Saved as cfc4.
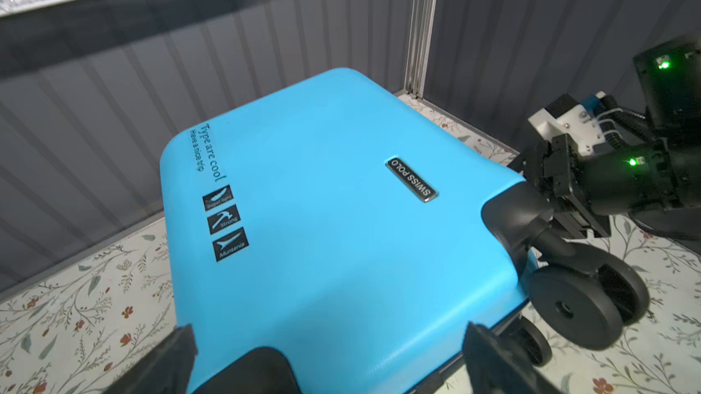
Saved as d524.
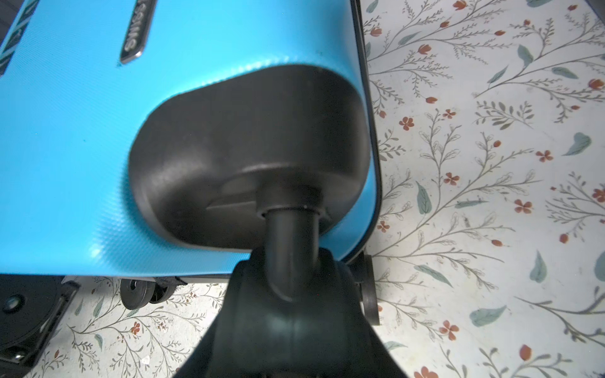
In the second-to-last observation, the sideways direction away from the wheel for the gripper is left.
